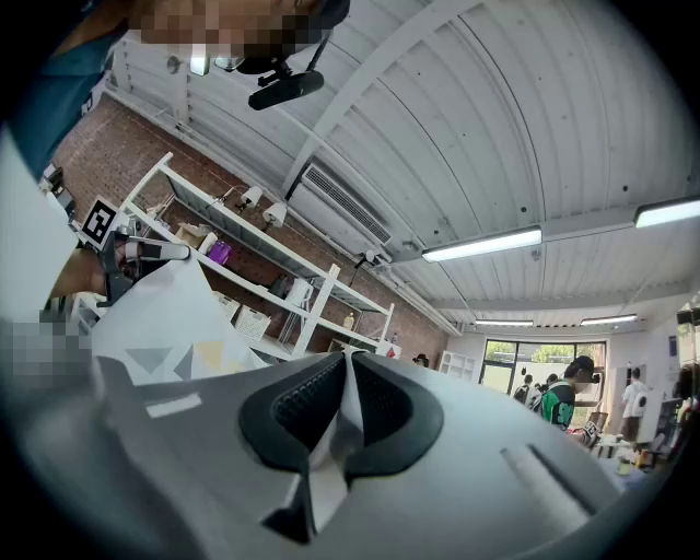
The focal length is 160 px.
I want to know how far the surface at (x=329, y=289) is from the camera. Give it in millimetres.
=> approx. 1654 millimetres
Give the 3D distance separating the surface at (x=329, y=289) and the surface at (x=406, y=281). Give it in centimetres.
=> approx. 181.9 centimetres
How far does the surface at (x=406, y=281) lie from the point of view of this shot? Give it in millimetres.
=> approx. 2966 millimetres
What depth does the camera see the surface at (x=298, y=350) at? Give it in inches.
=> approx. 55.1 inches
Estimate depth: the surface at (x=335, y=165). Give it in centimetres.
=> approx. 164.3 centimetres
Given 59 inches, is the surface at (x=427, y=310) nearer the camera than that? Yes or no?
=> no
